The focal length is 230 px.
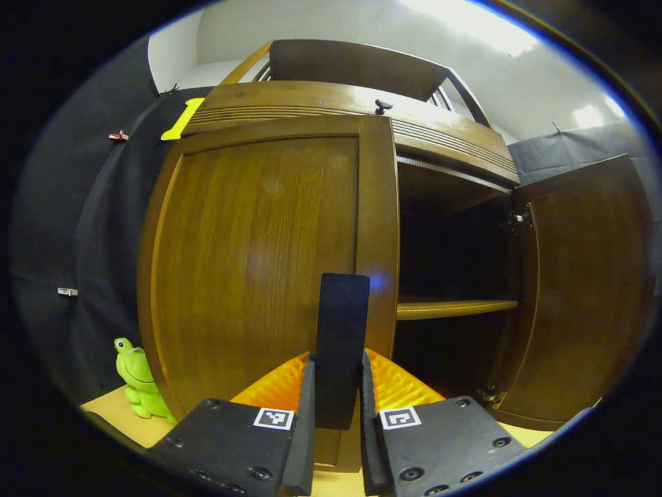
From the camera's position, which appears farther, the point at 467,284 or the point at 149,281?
the point at 467,284

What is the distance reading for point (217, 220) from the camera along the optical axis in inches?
7.86

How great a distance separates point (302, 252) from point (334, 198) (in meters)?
0.062

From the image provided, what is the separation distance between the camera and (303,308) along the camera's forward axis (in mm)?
180

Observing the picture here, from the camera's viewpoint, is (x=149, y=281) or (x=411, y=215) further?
(x=411, y=215)

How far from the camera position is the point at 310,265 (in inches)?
7.33

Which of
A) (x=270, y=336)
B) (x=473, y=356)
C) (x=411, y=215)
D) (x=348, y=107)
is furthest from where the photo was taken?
(x=411, y=215)

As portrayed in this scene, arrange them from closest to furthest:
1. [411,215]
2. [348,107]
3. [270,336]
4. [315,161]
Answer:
[270,336]
[315,161]
[348,107]
[411,215]

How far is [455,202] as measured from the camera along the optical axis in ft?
1.307

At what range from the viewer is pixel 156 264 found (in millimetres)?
198

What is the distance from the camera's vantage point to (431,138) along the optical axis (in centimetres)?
26.8

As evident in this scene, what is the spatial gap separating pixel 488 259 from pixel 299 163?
15.87 inches

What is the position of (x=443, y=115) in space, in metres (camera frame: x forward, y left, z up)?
(0.289, -0.200, 0.271)

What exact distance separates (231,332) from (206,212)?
13.8cm

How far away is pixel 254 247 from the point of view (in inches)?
7.56

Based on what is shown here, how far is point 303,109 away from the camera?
25.3 cm

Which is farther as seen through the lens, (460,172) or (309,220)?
(460,172)

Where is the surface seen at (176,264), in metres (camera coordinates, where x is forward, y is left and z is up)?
(0.197, 0.168, -0.019)

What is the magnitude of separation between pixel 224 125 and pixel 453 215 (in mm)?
533

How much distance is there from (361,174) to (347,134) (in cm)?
5.7

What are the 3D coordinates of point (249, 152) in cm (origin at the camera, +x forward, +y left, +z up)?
(21.1, 8.9, 11.9)

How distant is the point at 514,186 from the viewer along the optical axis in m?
0.285

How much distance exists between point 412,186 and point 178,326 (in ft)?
1.357
